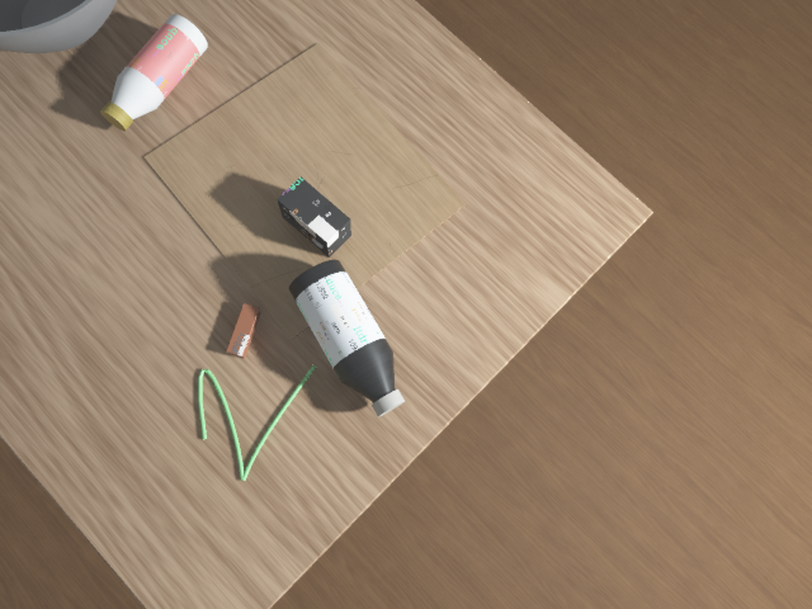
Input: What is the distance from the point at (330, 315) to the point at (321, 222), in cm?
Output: 10.0
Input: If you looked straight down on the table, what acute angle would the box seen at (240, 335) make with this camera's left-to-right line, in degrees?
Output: 75
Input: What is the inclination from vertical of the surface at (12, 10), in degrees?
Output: 42
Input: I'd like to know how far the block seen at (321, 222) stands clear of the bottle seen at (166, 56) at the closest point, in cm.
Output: 18.4
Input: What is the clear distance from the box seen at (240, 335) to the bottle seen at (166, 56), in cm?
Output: 23.2
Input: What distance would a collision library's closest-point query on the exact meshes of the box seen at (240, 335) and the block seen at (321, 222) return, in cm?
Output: 8.9
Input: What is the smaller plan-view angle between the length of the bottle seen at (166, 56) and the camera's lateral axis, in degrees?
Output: 59
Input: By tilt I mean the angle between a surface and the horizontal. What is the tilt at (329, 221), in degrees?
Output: 0
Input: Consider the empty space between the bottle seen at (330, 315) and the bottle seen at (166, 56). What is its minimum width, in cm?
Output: 25.6
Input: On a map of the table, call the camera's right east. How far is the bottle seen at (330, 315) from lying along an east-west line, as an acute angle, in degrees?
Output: 59
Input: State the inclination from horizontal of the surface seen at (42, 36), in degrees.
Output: 71
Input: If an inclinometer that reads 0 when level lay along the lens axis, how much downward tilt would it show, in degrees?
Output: 74
